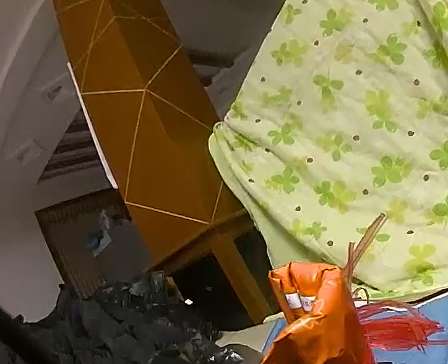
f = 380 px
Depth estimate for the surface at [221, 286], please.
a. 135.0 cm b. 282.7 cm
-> a.
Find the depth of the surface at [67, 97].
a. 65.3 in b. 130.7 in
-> b.
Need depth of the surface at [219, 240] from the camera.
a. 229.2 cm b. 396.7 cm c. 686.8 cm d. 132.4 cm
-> d.
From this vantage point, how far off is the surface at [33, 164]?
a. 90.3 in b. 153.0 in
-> b.
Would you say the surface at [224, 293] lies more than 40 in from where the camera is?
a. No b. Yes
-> b.
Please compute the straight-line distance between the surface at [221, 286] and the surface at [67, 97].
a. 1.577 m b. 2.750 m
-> b.
